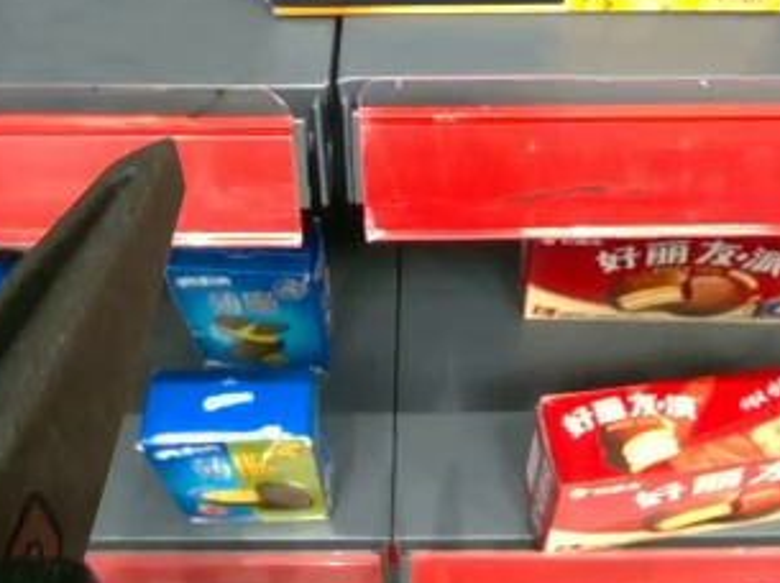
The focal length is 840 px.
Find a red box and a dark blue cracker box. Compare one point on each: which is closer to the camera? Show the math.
Red box: at (773, 282), depth ≈ 61.7 cm
Dark blue cracker box: at (234, 448), depth ≈ 47.2 cm
Compare the depths: 47.2 < 61.7
Closer to the camera: dark blue cracker box
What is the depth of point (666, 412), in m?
0.490
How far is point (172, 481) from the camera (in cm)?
49.7
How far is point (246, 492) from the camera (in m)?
0.515
